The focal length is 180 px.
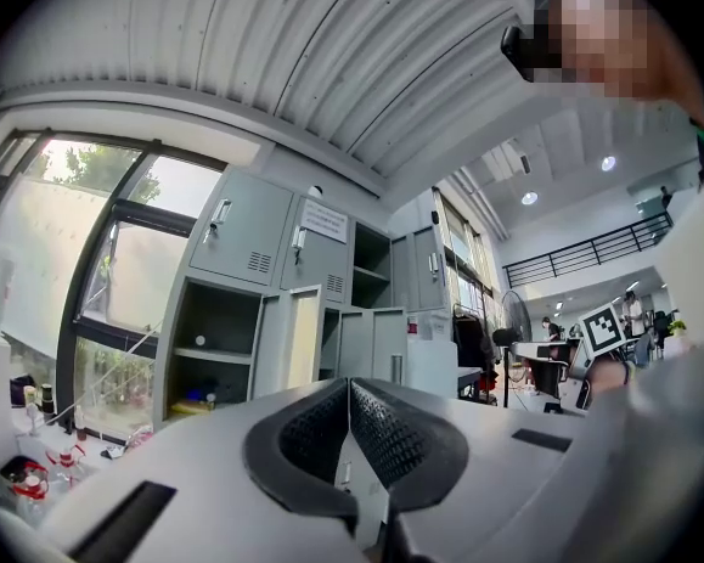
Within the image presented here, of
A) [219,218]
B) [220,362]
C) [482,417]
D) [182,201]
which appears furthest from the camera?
[182,201]

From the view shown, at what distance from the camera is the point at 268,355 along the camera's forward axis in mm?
465

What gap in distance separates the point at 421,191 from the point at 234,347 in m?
1.918

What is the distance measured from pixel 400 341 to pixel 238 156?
1794mm

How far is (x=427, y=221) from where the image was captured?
2431 mm

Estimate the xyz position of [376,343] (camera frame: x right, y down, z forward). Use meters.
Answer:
(0.082, 0.208, 0.593)

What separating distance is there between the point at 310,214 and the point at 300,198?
8.3cm

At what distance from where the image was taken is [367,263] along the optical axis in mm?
1179

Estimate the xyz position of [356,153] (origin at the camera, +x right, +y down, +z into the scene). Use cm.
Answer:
(5.4, -123.6, 158.9)

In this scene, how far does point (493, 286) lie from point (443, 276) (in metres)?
5.504

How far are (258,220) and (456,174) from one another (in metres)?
4.811

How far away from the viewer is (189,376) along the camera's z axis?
22.07 inches

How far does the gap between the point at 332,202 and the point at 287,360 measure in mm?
1374

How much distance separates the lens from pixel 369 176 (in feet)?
5.505

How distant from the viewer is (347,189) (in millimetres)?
1637

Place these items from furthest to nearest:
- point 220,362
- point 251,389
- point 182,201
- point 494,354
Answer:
point 494,354, point 182,201, point 220,362, point 251,389

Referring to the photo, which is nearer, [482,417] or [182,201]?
[482,417]

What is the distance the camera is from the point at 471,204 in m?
4.446

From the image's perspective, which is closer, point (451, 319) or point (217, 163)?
point (217, 163)

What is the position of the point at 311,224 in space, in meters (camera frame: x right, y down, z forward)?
(-0.164, -0.237, 0.731)

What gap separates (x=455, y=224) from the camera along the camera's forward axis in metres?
4.256

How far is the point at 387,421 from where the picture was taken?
0.224 feet

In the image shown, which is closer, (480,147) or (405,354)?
(405,354)
